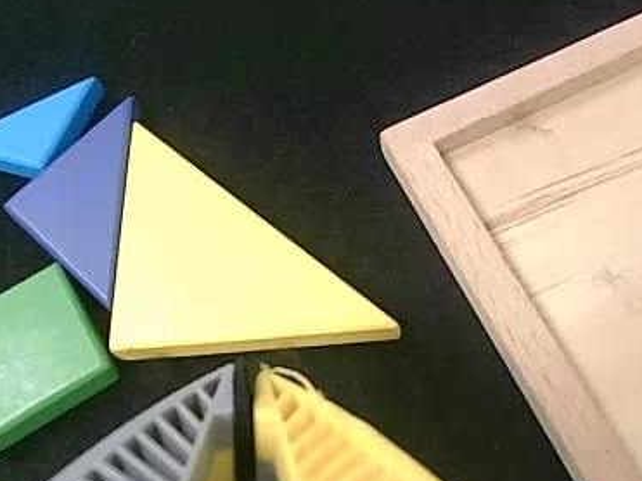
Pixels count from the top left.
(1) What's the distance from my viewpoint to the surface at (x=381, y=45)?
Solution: 21.3 cm.
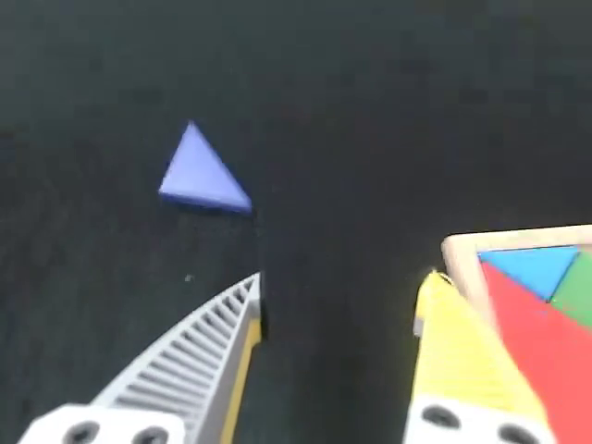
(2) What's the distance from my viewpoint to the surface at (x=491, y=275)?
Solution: 17.9 cm.
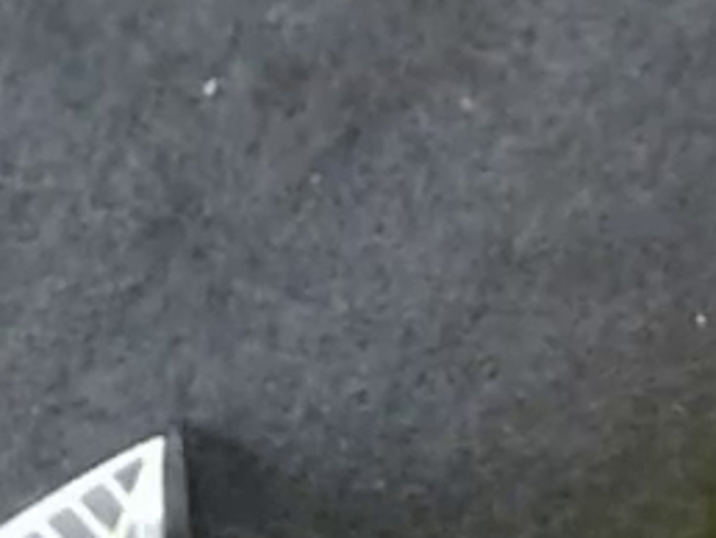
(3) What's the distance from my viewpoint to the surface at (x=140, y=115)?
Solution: 12.0 cm.
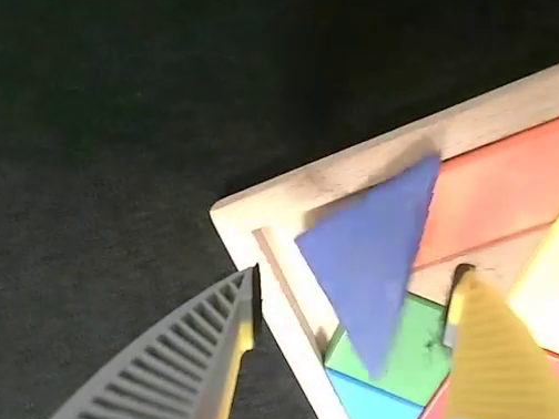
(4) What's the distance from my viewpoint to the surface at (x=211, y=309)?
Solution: 11.0 cm.
